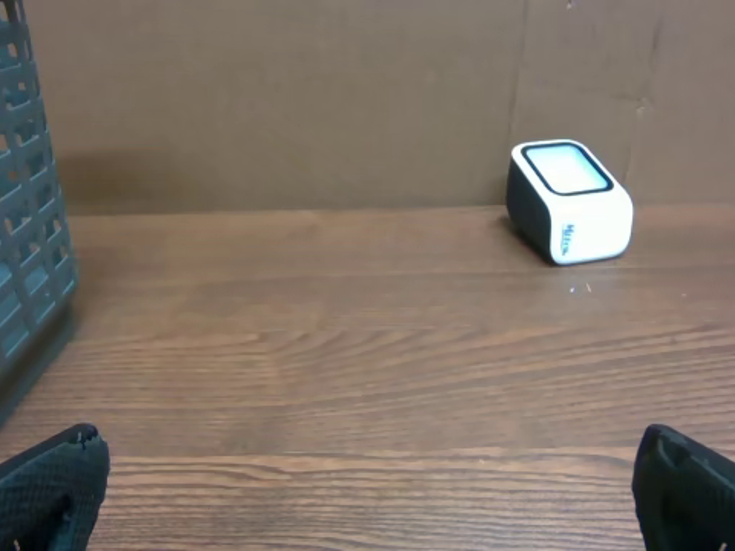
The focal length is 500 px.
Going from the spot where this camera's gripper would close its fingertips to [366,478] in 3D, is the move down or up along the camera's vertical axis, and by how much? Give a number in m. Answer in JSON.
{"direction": "down", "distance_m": 0.082}

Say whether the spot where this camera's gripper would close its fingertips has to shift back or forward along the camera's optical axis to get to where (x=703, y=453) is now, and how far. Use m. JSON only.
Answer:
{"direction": "back", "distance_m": 0.018}

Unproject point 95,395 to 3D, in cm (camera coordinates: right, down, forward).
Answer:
(-19.1, 8.4, 34.5)

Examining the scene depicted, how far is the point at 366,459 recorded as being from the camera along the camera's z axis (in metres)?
0.29

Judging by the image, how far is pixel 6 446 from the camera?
1.007ft

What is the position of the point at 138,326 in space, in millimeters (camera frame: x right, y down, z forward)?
(-193, 43, 416)

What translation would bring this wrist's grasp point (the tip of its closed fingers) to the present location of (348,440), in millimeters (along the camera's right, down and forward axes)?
(-10, 68, 212)

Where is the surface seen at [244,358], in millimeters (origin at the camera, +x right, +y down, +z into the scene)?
(-94, 63, 377)

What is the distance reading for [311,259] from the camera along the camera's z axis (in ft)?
1.68

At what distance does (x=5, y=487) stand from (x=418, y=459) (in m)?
0.25

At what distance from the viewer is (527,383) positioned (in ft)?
1.14

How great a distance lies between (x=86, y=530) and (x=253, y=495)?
20.4 centimetres

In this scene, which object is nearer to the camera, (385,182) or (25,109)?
(25,109)

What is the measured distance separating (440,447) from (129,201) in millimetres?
535

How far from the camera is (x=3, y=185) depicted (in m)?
0.31

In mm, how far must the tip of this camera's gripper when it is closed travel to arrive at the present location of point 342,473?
208

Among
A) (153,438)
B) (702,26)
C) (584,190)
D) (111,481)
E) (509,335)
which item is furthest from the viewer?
(702,26)

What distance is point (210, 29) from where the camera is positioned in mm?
544

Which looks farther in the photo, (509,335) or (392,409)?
(509,335)

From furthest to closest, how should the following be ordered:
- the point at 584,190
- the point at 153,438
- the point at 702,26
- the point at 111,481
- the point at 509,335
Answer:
the point at 702,26, the point at 584,190, the point at 509,335, the point at 153,438, the point at 111,481

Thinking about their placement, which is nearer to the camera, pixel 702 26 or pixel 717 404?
pixel 717 404

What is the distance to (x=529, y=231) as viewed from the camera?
0.52m

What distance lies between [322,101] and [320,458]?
41.9cm

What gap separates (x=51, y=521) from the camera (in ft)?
0.27

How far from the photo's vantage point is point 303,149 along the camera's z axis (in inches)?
23.79

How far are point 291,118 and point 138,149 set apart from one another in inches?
7.80

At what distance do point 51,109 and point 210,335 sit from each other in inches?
15.82
